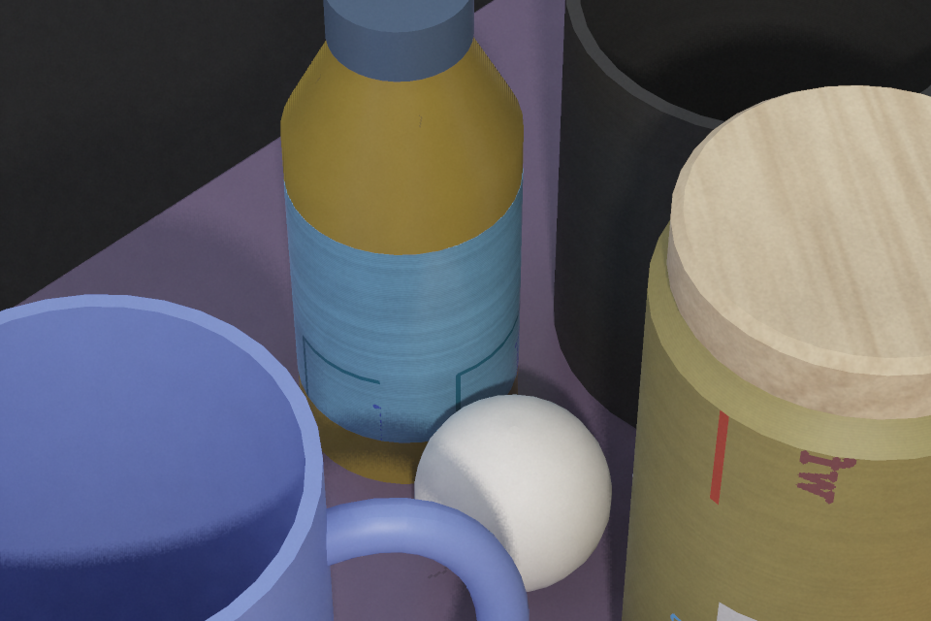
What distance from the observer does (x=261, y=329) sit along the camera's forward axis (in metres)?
0.612

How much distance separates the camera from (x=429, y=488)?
1.771 feet

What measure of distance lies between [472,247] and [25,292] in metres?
0.612

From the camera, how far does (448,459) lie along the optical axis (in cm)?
53.7

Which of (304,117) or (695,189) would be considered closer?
(695,189)

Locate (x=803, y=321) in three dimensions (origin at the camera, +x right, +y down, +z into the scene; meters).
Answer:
(0.055, 0.002, 0.412)

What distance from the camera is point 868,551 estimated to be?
17.22 inches

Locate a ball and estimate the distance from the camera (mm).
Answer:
[523,481], 530 mm

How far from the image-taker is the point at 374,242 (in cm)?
52.1

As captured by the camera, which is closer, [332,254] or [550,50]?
[332,254]

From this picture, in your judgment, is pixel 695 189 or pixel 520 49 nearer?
pixel 695 189

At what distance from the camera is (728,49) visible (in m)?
0.606

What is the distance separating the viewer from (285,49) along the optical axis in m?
1.146

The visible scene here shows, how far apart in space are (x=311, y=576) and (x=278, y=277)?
0.195 metres

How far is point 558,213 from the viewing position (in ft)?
1.926

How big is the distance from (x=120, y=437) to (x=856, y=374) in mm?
153

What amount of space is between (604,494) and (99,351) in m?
0.125

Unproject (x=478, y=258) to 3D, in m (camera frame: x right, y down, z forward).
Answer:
(0.003, -0.011, 0.532)
